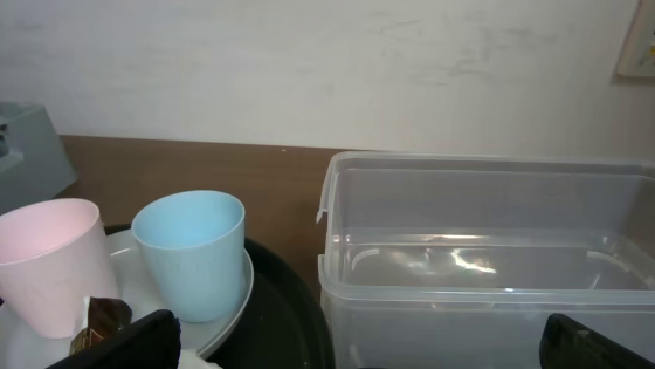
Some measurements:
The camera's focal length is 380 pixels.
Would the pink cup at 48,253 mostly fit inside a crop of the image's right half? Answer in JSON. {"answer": "no"}
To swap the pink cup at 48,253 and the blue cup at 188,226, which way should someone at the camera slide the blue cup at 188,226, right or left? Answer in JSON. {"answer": "left"}
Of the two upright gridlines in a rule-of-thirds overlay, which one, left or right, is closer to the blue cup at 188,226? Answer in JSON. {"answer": "left"}
